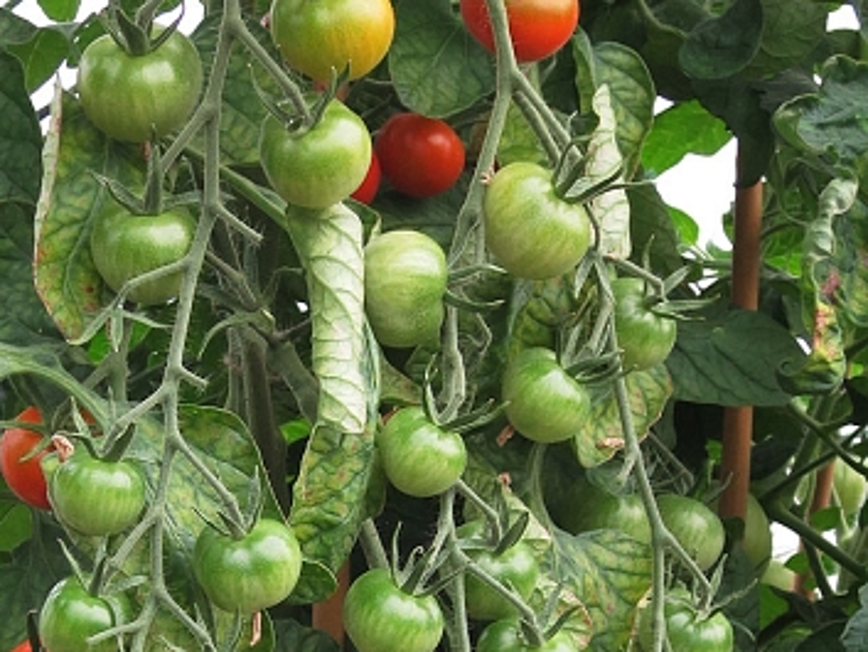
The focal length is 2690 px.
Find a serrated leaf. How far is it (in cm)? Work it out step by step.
Pixel: (72, 215)
Edge pixels: (65, 335), (72, 99)
Size in pixels = sqrt((72 - 65)^2 + (335 - 99)^2) = 236 px
Actual size: about 7.7 cm
Depth = focal length * actual size / size in pixels = 2690 * 7.7 / 236 = 87.8 cm
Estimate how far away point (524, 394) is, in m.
0.87
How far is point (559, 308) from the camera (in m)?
0.92
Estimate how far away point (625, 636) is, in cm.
95.5
